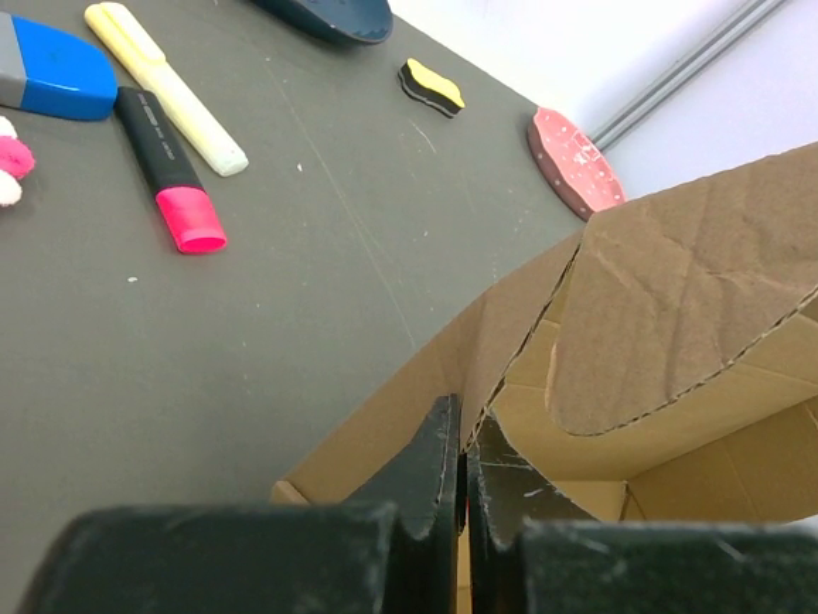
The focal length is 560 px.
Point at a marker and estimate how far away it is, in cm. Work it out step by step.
Pixel: (174, 184)
Opposite edges: (146, 179), (187, 160)
Size in pixels = sqrt((187 - 146)^2 + (179 - 160)^2) = 45 px
True size: about 2.5 cm
Depth = focal length * true size / size in pixels = 560 * 2.5 / 45 = 31.1 cm
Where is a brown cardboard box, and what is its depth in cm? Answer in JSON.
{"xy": [658, 357], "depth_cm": 9.6}
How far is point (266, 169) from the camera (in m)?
0.364
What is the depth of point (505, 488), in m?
0.086
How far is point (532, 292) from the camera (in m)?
0.120
